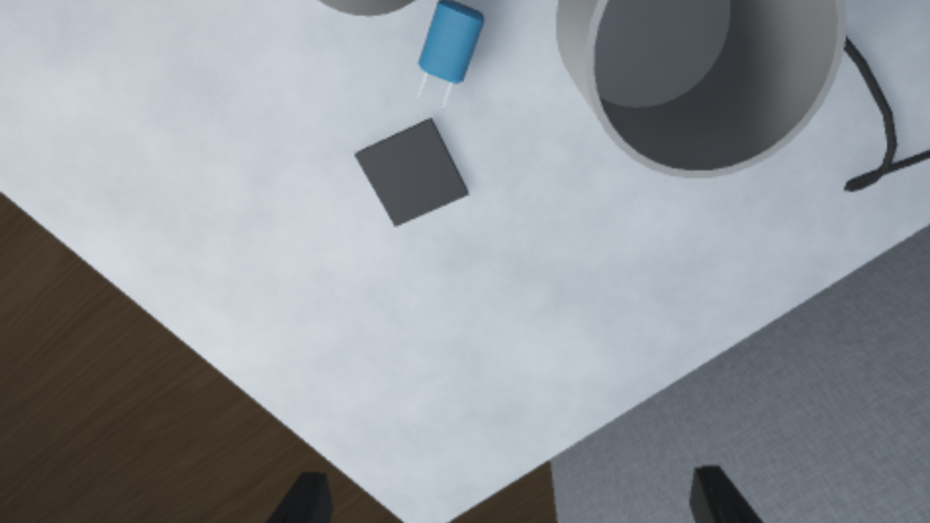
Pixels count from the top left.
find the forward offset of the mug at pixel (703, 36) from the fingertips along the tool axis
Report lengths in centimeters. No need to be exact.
24 cm

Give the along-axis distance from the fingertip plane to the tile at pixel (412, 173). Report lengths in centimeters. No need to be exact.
24 cm

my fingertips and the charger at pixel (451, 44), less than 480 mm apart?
yes

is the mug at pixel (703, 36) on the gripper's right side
yes

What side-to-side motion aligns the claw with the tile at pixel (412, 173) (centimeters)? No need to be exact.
left 5 cm

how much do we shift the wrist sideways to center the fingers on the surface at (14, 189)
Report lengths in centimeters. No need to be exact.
left 27 cm

